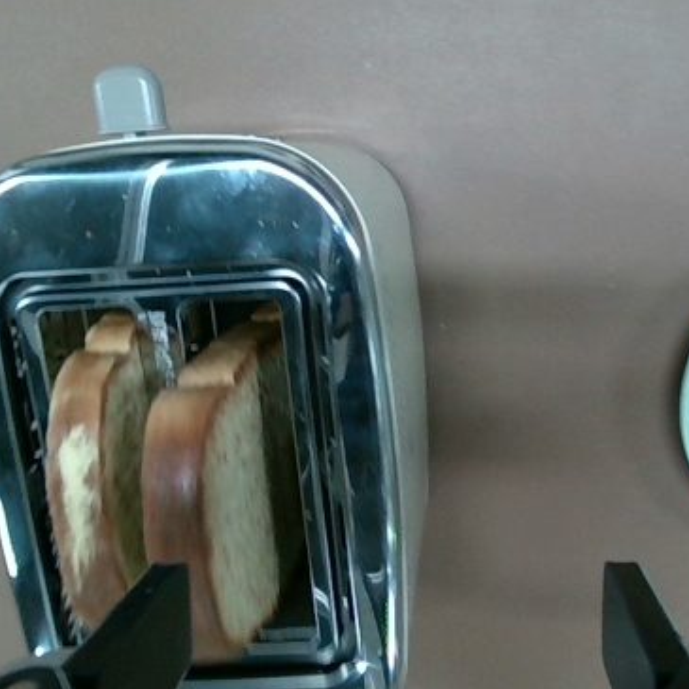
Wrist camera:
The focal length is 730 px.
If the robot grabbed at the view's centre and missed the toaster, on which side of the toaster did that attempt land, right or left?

Right.

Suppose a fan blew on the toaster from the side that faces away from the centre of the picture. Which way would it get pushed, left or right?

Right.

